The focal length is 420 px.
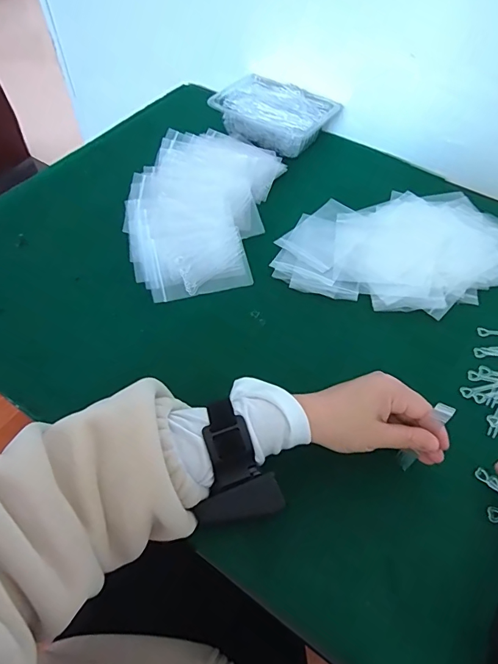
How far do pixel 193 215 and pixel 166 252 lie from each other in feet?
0.20

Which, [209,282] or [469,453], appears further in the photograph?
[209,282]

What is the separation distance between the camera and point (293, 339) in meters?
0.51

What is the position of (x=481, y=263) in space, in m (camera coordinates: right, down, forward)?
(0.278, -0.081, 0.505)

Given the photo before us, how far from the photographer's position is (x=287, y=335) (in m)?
0.51

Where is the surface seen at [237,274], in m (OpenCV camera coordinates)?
(-0.014, -0.069, 0.512)

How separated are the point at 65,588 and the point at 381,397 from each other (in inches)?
10.36

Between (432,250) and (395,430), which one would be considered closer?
(395,430)

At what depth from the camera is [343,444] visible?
0.35m

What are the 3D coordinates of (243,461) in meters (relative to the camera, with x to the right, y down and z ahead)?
(-0.004, 0.108, 0.352)

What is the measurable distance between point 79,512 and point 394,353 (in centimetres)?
37.1

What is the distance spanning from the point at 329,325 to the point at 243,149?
0.925 feet

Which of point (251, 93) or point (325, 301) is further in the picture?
point (251, 93)

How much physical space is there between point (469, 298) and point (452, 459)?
204 mm

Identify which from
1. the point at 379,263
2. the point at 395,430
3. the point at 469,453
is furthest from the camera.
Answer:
the point at 379,263

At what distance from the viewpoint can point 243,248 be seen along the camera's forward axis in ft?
1.74

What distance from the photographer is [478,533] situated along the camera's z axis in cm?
36.1

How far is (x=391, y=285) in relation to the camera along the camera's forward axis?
0.50 m

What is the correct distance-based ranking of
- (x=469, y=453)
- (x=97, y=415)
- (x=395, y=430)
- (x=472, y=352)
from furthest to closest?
(x=472, y=352), (x=469, y=453), (x=395, y=430), (x=97, y=415)

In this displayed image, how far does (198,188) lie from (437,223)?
314 millimetres

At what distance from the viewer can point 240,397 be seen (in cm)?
36.4

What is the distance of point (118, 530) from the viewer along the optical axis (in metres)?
0.31

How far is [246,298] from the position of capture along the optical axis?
50.8 centimetres
